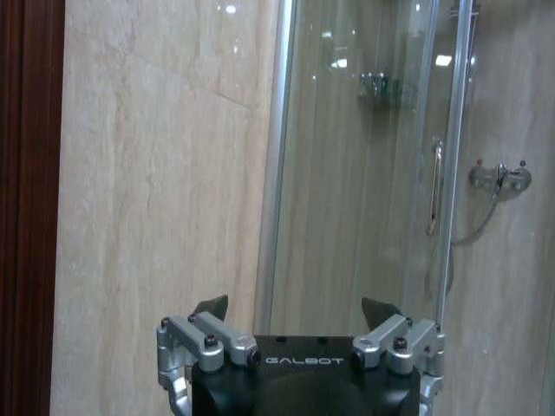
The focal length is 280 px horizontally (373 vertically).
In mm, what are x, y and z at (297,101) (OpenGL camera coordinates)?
(43, 228, -788)

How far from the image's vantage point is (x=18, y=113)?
0.364 m

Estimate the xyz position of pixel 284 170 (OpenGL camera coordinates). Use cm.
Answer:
(0.4, 8.5, -80.1)

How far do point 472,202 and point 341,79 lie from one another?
34.82 inches

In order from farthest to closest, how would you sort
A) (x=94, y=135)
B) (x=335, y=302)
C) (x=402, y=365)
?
(x=335, y=302)
(x=94, y=135)
(x=402, y=365)

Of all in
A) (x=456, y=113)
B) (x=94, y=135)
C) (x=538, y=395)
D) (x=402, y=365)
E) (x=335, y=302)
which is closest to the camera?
(x=402, y=365)

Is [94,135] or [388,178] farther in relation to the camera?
[388,178]

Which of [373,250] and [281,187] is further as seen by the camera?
[281,187]

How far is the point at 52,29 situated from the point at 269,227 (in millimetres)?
543

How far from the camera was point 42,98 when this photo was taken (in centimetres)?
37.9

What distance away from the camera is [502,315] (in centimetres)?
116.9

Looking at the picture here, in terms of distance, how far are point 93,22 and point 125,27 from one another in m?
0.049

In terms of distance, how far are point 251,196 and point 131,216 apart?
1.046 ft

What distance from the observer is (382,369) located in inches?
4.59

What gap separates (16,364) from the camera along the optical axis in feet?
1.249

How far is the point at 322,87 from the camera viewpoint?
2.466 ft

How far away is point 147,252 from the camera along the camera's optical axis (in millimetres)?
533

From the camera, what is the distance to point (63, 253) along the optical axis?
1.398ft

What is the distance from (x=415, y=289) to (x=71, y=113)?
682mm

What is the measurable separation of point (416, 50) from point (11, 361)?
0.821 metres

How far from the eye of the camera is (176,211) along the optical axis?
0.575 metres

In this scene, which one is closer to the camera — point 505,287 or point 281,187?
point 281,187

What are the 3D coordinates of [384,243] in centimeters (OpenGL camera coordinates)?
(23.5, -5.7, -64.8)
